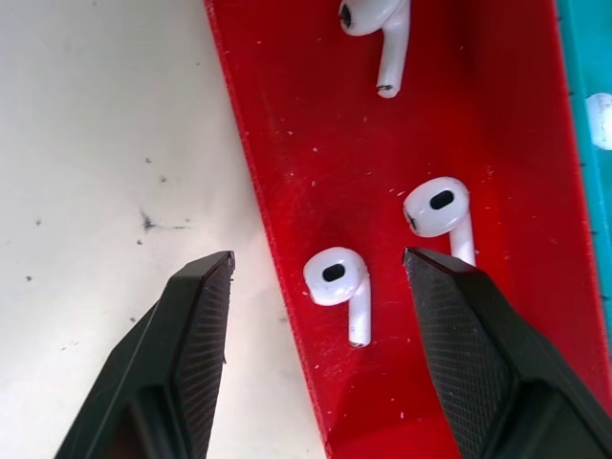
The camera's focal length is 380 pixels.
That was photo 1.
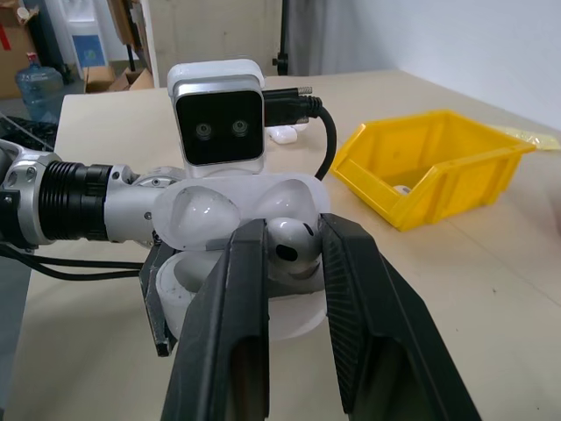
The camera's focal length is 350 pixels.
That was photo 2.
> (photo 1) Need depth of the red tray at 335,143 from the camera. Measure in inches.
That's 5.1 inches.
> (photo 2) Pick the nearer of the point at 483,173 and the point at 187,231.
The closer one is the point at 187,231.
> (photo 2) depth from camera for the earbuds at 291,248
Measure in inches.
Looks like 3.7 inches.
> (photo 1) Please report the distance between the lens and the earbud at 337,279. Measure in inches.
Roughly 4.9 inches from the viewpoint.
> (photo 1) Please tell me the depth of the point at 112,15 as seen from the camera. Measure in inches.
It's 4.7 inches away.
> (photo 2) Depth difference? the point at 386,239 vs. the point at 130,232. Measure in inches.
Estimated 4.6 inches.
